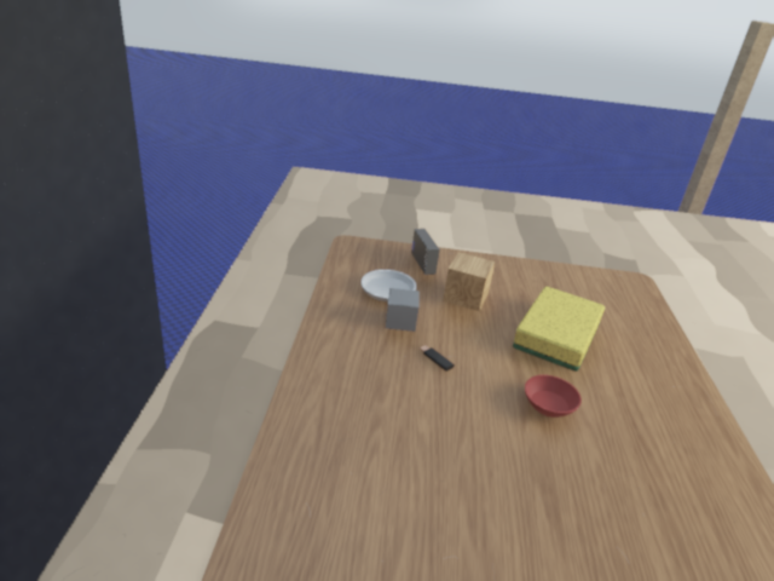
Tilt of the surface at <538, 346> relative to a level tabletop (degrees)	89°
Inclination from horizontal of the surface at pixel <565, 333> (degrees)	0°
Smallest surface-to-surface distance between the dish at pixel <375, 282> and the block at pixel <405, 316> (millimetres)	14 mm
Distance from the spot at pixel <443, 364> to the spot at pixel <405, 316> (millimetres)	70 mm
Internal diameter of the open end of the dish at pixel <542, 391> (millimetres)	48 mm
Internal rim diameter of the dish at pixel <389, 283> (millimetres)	58 mm
